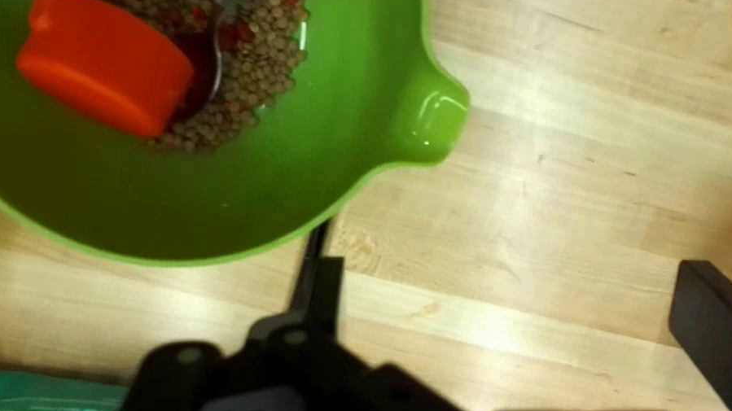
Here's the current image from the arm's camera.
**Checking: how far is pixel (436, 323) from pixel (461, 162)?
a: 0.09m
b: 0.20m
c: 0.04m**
a

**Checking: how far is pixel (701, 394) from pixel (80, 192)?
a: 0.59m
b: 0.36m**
b

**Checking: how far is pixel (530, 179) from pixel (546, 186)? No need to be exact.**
0.01m

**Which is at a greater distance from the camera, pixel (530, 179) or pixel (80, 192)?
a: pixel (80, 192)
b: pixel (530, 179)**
b

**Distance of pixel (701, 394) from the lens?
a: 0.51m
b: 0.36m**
b

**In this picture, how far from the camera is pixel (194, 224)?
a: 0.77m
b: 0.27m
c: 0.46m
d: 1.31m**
b

